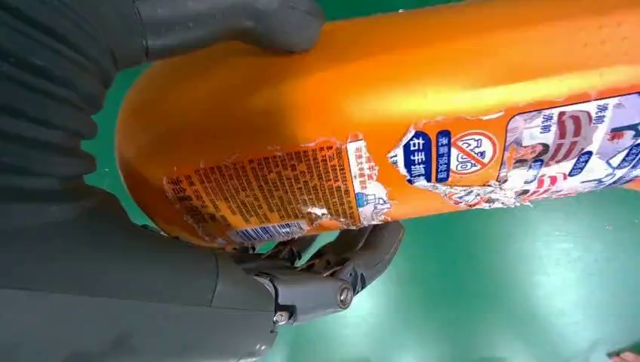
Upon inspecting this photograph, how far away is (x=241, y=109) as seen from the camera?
0.11 meters

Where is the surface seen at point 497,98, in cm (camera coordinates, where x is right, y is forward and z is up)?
(5.5, 10.1, 2.6)

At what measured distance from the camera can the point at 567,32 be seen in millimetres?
98

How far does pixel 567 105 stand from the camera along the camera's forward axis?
0.10 metres

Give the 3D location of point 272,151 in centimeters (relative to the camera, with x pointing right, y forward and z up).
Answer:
(-1.6, 11.1, 1.1)

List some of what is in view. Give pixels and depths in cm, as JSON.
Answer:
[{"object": "bottle", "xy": [423, 98], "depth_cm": 10.3}]

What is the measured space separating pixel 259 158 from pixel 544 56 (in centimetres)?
9.5

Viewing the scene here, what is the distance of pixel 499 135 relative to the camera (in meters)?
0.11

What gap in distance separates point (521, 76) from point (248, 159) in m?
0.09

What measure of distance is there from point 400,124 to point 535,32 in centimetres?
4.9

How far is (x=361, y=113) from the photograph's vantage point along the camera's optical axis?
105 millimetres

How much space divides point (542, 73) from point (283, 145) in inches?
3.30

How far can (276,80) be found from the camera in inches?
4.20

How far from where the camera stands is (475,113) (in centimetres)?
10.3

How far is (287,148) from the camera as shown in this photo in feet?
0.36
